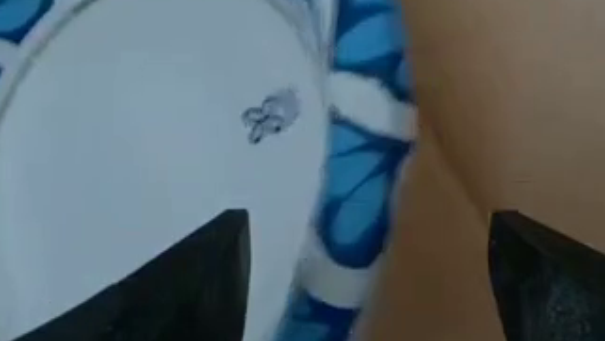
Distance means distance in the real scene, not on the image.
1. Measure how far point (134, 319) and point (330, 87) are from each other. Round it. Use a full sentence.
The real-world distance between point (134, 319) and point (330, 87) is approximately 6cm.
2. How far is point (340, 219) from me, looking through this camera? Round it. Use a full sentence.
The camera is separated from point (340, 219) by 10cm.
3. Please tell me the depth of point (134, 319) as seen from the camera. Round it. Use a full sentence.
Point (134, 319) appears at a camera distance of 7cm.
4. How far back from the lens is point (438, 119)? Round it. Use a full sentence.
From the viewpoint of this photo, point (438, 119) is 15cm away.
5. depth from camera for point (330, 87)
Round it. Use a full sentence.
Along the camera's viewing axis, point (330, 87) is 11cm out.
